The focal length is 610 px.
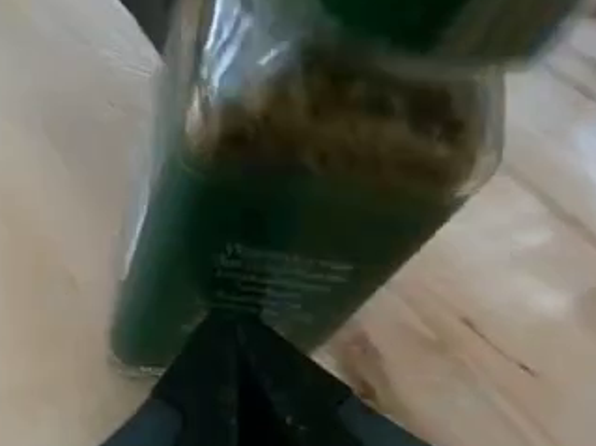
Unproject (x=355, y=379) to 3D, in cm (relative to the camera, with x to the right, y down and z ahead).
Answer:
(1.4, 3.9, 15.4)

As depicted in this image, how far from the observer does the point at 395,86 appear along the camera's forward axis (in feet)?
0.251

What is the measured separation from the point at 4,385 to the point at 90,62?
5.47 inches

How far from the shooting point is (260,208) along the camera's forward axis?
8.6cm

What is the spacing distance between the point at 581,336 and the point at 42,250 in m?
0.159

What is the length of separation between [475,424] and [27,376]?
108 mm

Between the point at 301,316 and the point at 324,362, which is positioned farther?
the point at 324,362

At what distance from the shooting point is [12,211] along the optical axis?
152 mm

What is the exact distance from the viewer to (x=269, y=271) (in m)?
0.097

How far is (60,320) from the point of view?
134 mm

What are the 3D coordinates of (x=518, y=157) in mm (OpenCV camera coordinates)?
(88, -27, 272)

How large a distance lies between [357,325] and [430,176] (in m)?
0.091

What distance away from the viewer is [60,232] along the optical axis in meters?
0.153

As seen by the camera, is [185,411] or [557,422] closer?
[185,411]

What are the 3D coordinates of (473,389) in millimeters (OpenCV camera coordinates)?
(44, 43, 166)

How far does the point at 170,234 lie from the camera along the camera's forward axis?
0.305 feet

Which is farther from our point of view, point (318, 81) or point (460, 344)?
point (460, 344)

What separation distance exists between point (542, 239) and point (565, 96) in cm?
13.9

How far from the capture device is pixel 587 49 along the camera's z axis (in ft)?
1.341

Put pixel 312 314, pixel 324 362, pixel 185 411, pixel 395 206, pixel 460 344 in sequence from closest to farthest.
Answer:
pixel 185 411
pixel 395 206
pixel 312 314
pixel 324 362
pixel 460 344

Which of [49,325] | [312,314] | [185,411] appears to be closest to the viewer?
[185,411]

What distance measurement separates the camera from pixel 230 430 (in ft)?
0.211

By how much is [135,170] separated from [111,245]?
3.4 centimetres
